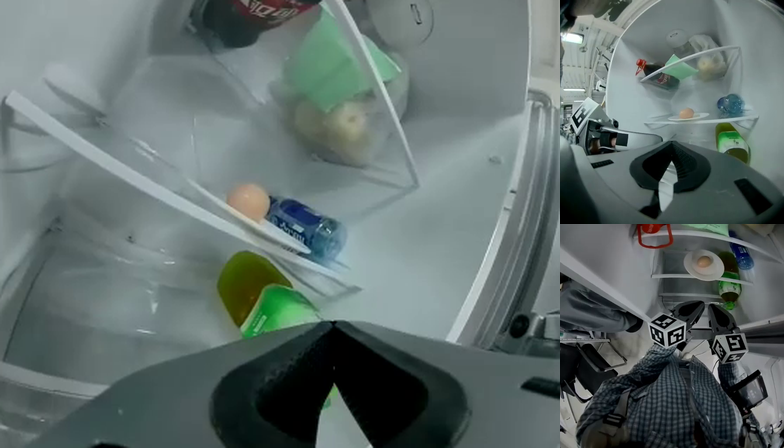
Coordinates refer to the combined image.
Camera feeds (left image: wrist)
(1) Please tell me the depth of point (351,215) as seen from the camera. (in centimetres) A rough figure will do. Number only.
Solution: 38
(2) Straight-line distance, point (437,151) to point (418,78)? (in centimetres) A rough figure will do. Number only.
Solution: 16
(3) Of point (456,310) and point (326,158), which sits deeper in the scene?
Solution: point (326,158)
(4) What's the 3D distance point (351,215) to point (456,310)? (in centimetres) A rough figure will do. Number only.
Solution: 24
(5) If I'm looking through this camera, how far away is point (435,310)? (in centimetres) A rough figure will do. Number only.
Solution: 23
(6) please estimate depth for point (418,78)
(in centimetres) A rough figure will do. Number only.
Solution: 31
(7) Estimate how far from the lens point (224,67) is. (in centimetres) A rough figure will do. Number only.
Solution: 34
